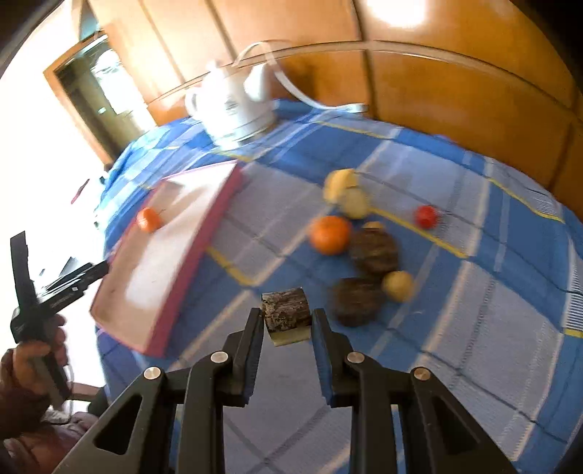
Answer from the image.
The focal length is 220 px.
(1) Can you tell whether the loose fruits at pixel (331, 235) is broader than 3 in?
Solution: no
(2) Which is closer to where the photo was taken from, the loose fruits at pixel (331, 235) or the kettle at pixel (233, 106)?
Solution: loose fruits
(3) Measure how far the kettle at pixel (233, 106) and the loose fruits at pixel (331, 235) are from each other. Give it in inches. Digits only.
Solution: 12.9
